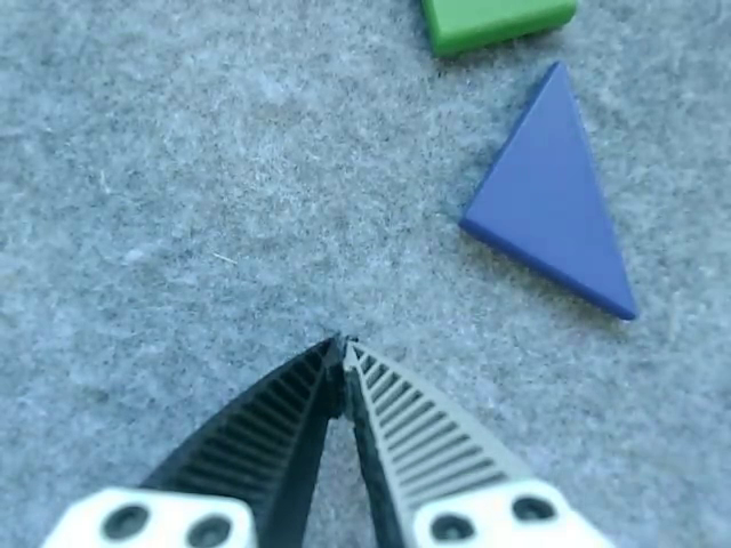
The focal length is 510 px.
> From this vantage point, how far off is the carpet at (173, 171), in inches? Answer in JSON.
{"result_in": 5.4}
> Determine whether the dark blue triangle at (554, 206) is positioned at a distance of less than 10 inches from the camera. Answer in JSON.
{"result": true}
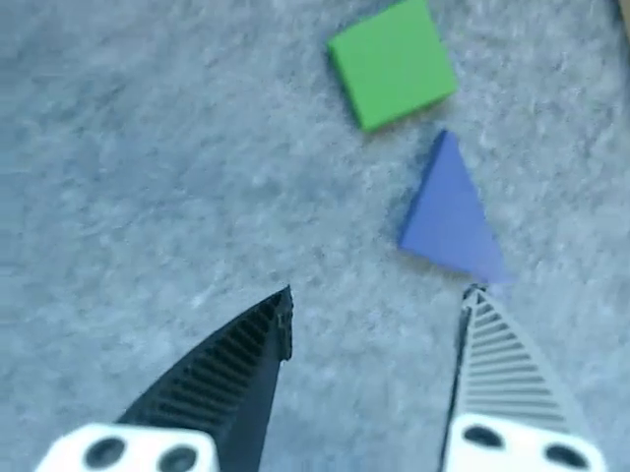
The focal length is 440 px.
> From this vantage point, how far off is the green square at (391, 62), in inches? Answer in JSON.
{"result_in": 6.0}
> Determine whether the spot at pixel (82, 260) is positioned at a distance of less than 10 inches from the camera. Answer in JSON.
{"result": true}
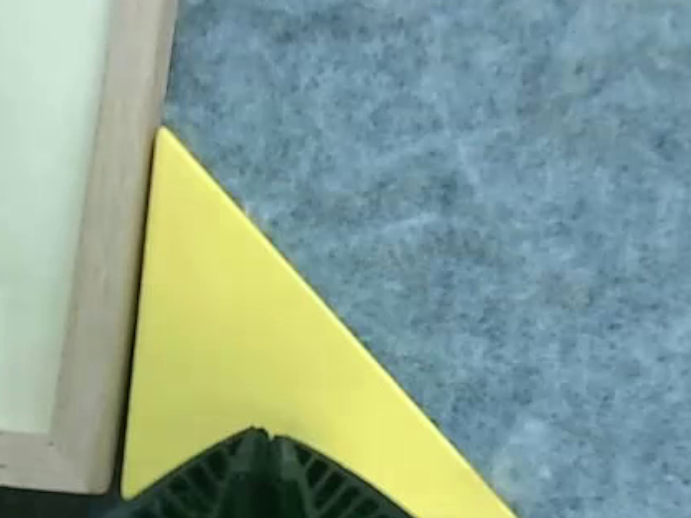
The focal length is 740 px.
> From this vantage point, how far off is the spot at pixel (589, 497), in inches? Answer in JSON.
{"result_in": 5.2}
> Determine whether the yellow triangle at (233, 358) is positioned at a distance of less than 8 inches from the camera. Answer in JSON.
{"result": true}
